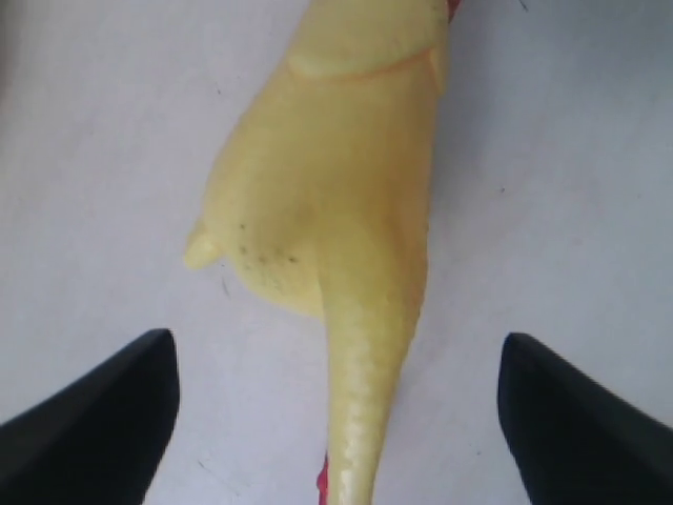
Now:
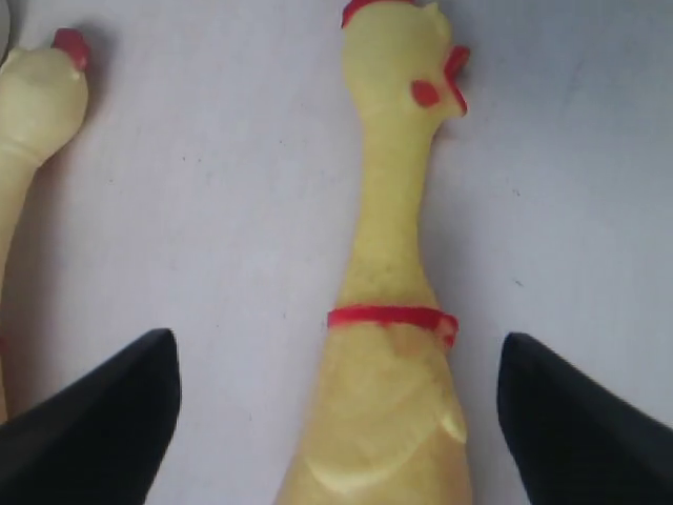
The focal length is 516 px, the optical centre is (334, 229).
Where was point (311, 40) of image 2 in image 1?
out of view
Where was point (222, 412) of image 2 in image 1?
[189, 84]
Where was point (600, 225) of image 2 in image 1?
out of view
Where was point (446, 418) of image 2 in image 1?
[434, 51]
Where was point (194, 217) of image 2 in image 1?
out of view
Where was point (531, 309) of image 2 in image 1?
[528, 32]
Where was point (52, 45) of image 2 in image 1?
out of view
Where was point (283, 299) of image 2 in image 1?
out of view
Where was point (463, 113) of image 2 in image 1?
out of view
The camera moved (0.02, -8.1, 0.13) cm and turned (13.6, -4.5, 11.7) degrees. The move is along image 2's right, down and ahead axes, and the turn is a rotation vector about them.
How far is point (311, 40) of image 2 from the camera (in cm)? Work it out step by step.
Match in image 1: out of view, so can't triangulate
Depth by eye: about 26.4 cm
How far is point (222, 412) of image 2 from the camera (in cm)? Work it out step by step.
Match in image 1: (189, 84)
Lens distortion: small
Without the rotation = (189, 84) rotated by (-13.6, 4.5, -11.7) degrees = (223, 237)
Parallax in y = 237 - 412 = -175 px
Pixels from centre = 237 - 229 = 8 px
Depth = (focal length * move down - pixels from centre * move ahead) / parallax = (516 * (-8.1) - 8 * 0.13) / (-175) = (-4179.6 - 1.04) / (-175) = -4180.64 / (-175) = 23.9 cm
